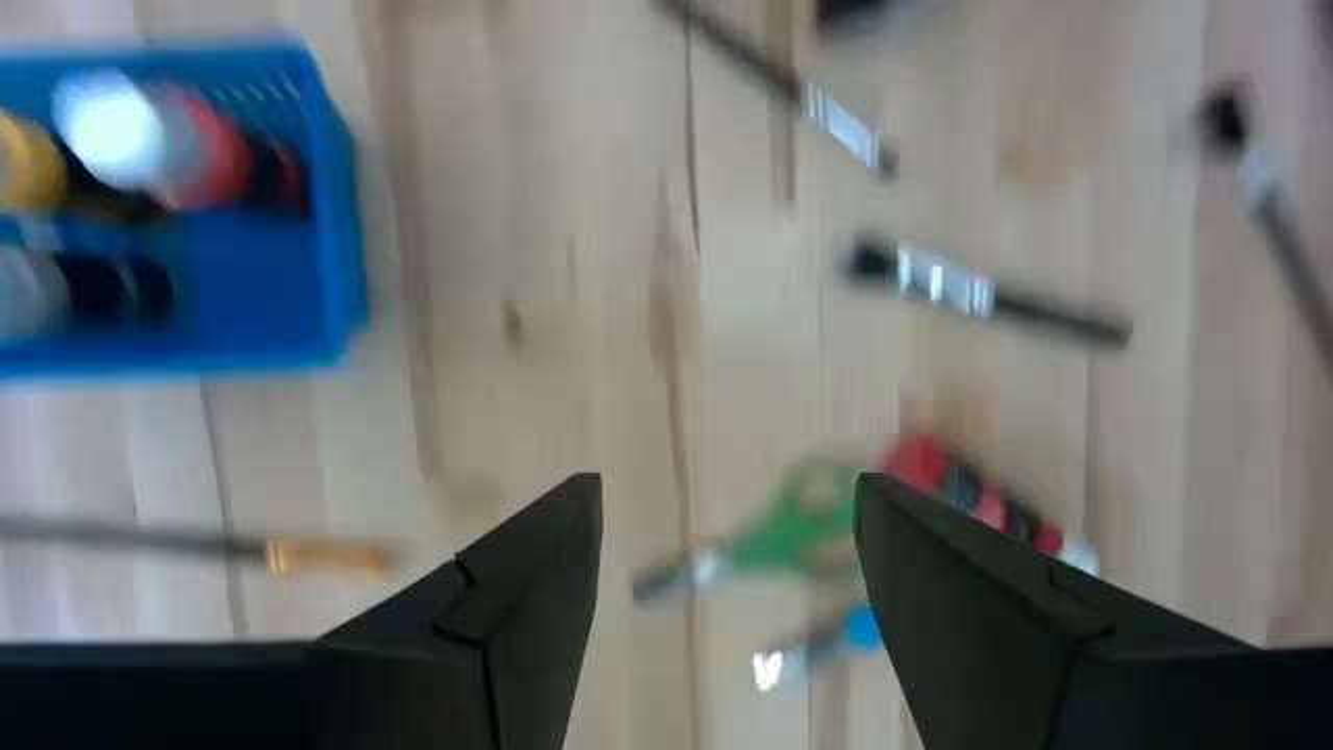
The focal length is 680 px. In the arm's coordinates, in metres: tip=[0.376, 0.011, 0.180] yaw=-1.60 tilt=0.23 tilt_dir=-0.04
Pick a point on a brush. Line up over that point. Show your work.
Brush: pixel (886, 263)
Spot straight below the gripper: (696, 373)
Gap right in the image ≈ 0.083 m
Gap up in the image ≈ 0.048 m
Image right, in the arm's axes = (cos(yaw), sin(yaw)) = (cos(-1.60), sin(-1.60)) = (-0.029, -1.000)
Image up, in the arm's axes = (-sin(yaw), cos(yaw)) = (1.000, -0.029)
Move = gap right × image right + gap up × image up = 0.083 × (-0.029, -1.000) + 0.048 × (1.000, -0.029) = (0.046, -0.084) m
New position = tip + move = (0.376, 0.011) + (0.046, -0.084) = (0.422, -0.073) m
Length of the move = √(0.046² + (-0.084)²) = 0.096 m
Lined up before the move (within 0.02 m)? 0.096 ≥ 0.02, so no
